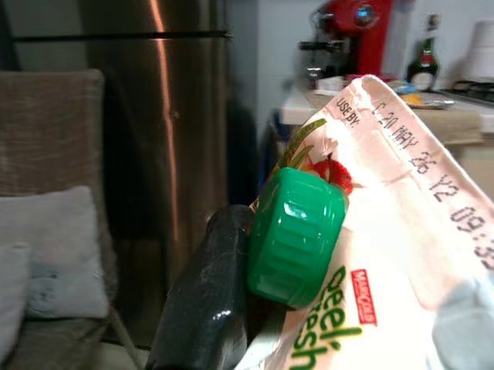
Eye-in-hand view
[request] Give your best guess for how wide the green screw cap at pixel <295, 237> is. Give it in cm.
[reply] approx. 1.8 centimetres
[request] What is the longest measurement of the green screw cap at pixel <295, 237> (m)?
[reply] approx. 0.028 metres
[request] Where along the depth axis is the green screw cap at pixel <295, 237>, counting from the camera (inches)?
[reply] approx. 2.5 inches
